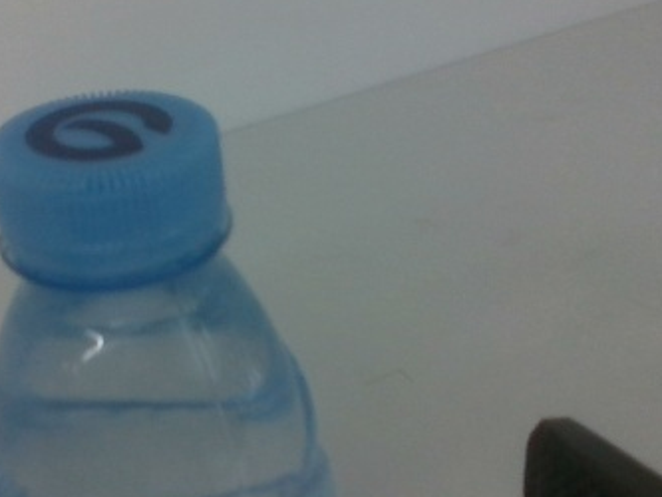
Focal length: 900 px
**Does the camera see the spot at pixel [311, 138] at a greater distance than the spot at pixel [657, 283]?**
Yes

**How far from the camera would you say the spot at pixel [229, 265] is? Answer in centimeters.**
Relative to the camera, the spot at pixel [229, 265] sits at a depth of 39 cm.

**Tell me which of the spot at pixel [541, 162] and the spot at pixel [621, 261] sits nearer to the lens.**
Looking at the spot at pixel [541, 162] and the spot at pixel [621, 261], the camera sits closer to the spot at pixel [621, 261].

**Work out how far the spot at pixel [223, 181] is from the camera's viewpoint. Answer in centimeters.**
From the lens, the spot at pixel [223, 181] is about 44 cm away.

**How much distance separates the camera from the spot at pixel [205, 315]? Answer in centimeters.**
The spot at pixel [205, 315] has a depth from the camera of 36 cm.

**Roughly how far is the spot at pixel [205, 315] from the spot at pixel [229, 265] in the actual scene? Answer in centimeters.**
The distance of the spot at pixel [205, 315] from the spot at pixel [229, 265] is about 4 cm.

